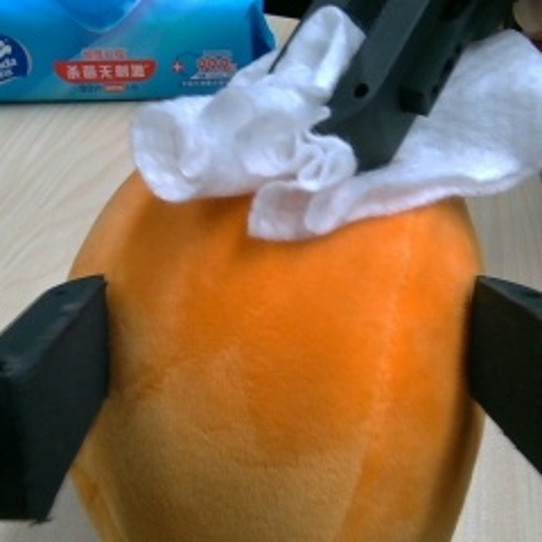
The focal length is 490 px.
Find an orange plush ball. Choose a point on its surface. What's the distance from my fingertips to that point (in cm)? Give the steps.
Where the fingertips would meet: at (288, 299), depth ≈ 11.2 cm
Orange plush ball: at (285, 430), depth ≈ 7.4 cm
Forward = object depth − fingertip depth = 7.4 − 11.2 = -3.8 cm
Right of the fingertips ≈ -0.4 cm
Down from the fingertips ≈ 1.8 cm
Total distance = √(forward² + right² + down²) = √((-3.8)² + (-0.4)² + 1.8²) = 4.2 cm
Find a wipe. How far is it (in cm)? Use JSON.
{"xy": [229, 143], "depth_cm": 8.8}
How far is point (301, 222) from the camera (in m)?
0.083
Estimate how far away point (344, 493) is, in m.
0.072
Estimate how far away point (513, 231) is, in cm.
25.8
